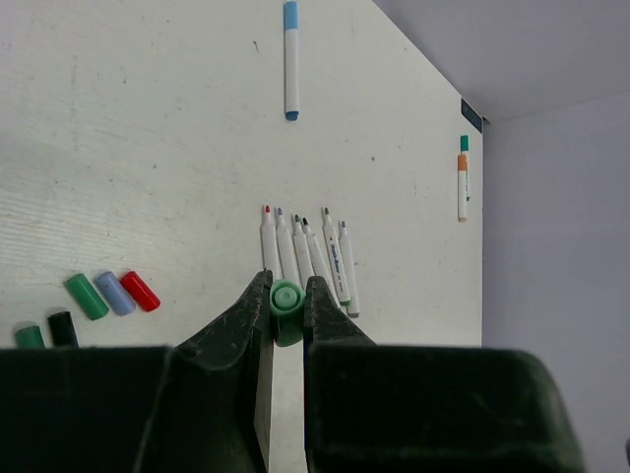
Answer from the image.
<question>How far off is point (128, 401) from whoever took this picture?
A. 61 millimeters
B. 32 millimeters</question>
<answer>B</answer>
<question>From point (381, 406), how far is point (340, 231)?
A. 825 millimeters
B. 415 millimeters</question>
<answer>B</answer>
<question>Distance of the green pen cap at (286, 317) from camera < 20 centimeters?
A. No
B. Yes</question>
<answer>B</answer>
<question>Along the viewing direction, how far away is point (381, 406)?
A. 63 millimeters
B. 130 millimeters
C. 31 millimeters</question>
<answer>C</answer>
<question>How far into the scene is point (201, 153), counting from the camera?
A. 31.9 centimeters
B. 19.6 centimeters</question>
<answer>A</answer>
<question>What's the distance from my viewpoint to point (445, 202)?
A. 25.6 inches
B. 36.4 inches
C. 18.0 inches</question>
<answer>A</answer>
